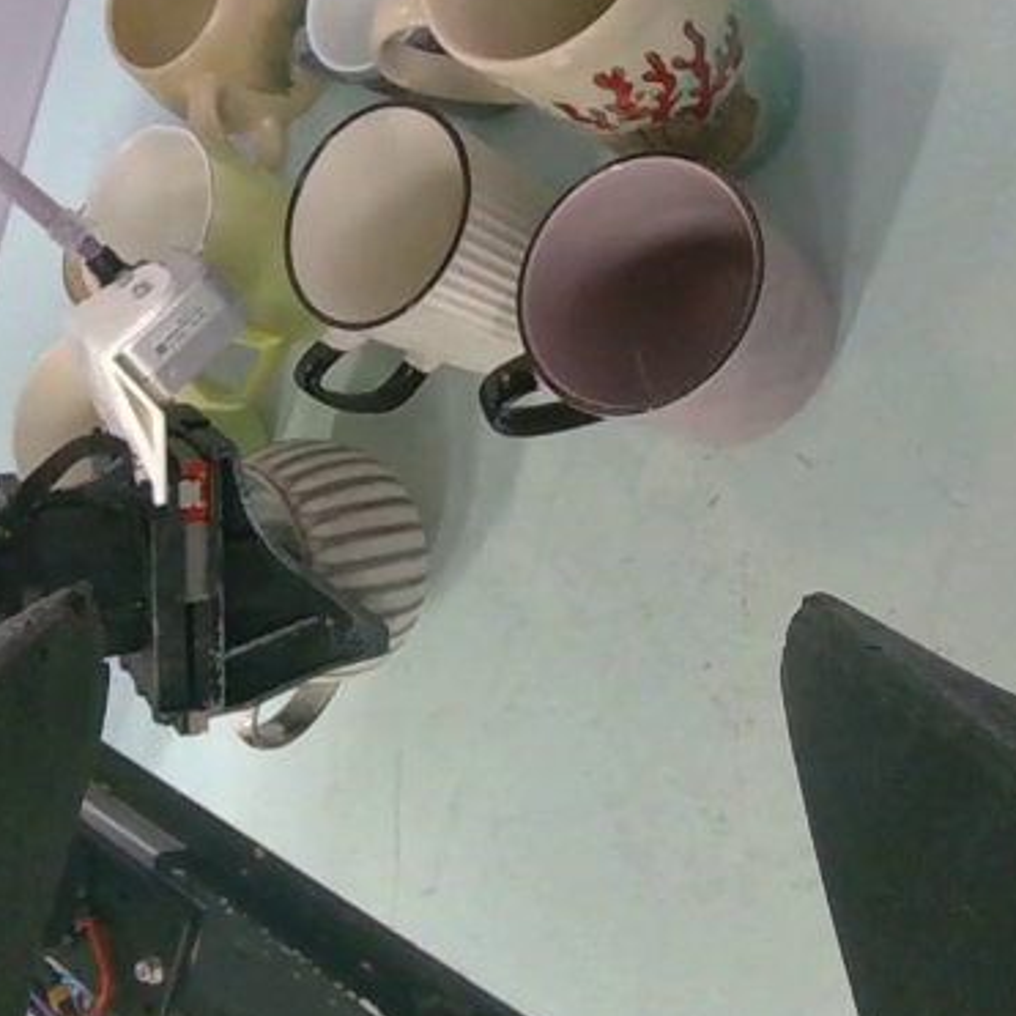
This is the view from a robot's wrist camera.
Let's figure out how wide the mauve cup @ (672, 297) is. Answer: 10.9 centimetres
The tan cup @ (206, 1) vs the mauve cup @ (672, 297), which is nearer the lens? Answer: the mauve cup
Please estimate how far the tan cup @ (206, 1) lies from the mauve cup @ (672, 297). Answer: 28.1 centimetres
